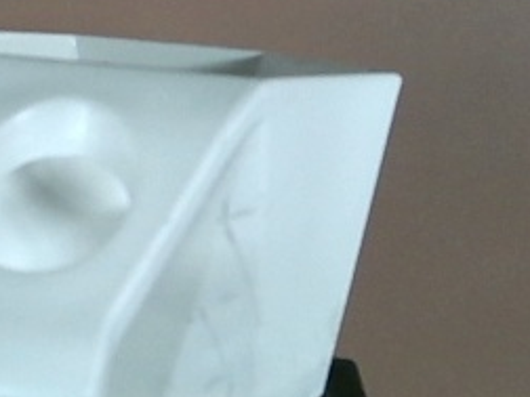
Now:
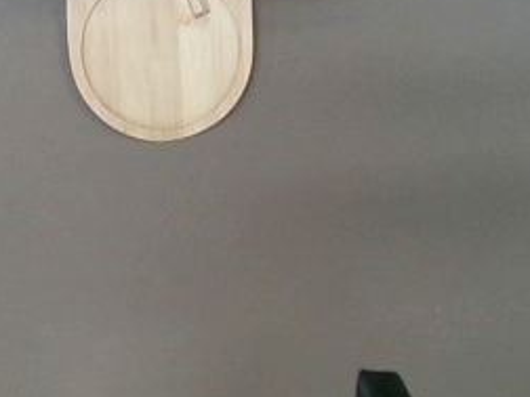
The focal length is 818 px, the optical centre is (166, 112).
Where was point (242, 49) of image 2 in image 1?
out of view
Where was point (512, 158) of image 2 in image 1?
hidden
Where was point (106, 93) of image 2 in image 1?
out of view
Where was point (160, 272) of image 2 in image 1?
out of view
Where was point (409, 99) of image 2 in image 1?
out of view
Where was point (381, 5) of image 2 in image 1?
out of view
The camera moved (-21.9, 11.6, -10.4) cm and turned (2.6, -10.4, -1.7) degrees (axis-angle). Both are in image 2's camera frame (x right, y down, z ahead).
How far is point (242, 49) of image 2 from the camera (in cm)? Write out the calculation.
Same point in image 1: out of view, so can't triangulate
Depth ≈ 60.3 cm
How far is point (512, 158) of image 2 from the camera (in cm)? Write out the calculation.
Same point in image 1: hidden, so can't triangulate
Depth ≈ 62.0 cm
